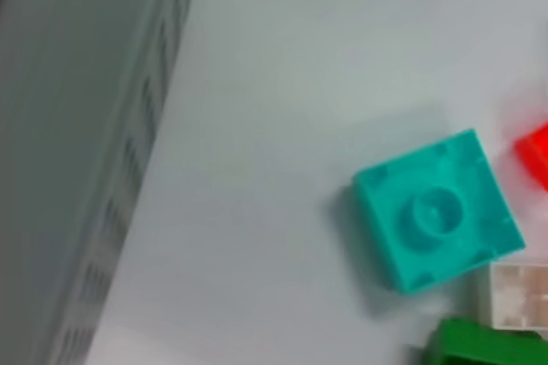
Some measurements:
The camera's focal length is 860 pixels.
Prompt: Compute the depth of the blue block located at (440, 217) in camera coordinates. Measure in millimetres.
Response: Around 206 millimetres.

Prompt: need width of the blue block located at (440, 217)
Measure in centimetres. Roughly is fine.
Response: Around 3 centimetres.

